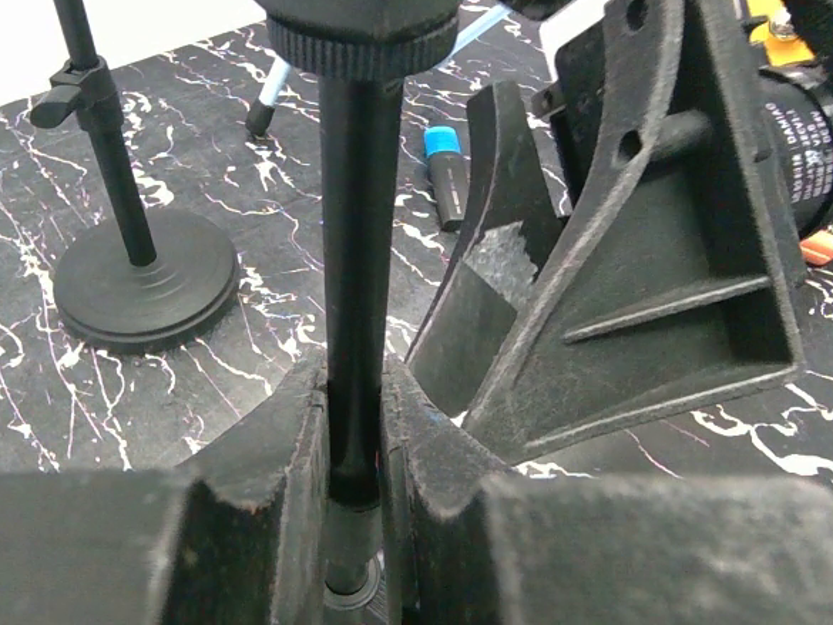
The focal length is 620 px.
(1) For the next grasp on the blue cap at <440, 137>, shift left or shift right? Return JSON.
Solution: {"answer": "right"}
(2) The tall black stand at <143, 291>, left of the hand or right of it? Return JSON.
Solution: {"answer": "left"}
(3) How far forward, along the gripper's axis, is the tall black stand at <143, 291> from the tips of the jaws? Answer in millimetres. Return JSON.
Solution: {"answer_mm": 148}
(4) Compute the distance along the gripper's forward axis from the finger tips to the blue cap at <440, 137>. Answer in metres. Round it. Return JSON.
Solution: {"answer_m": 0.32}
